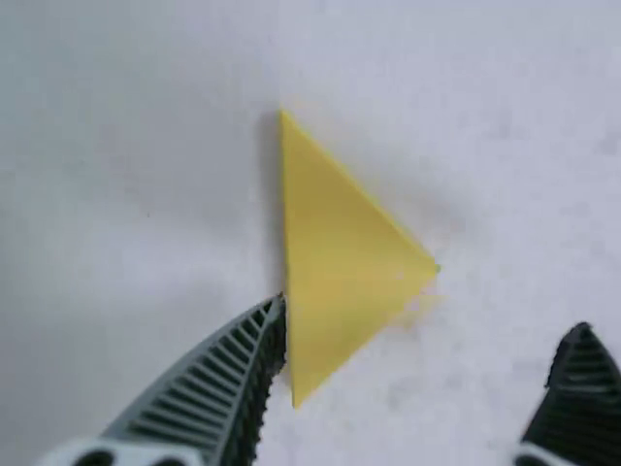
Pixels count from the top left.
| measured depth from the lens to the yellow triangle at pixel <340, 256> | 5.6 in. |
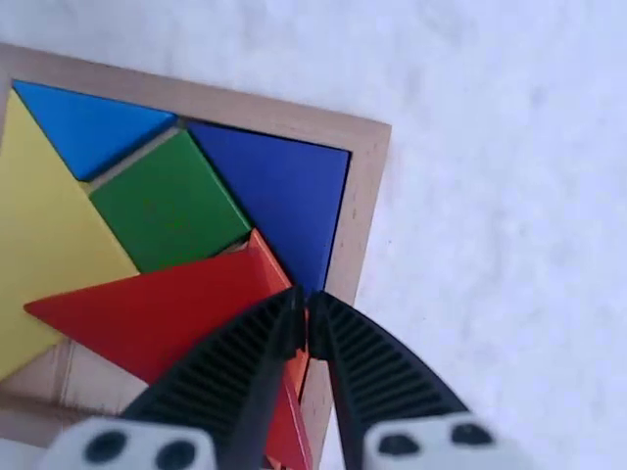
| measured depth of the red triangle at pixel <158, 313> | 4.9 in. |
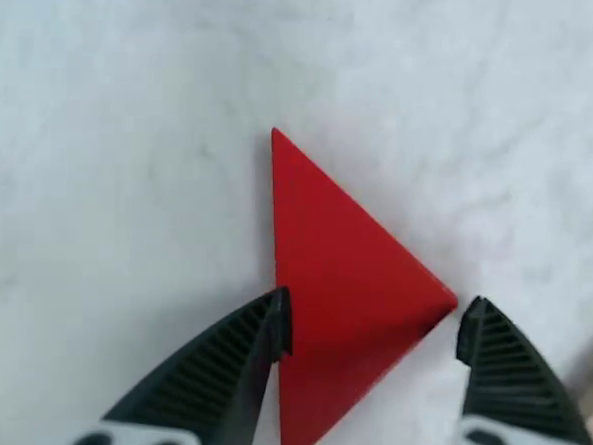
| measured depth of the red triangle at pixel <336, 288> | 4.7 in. |
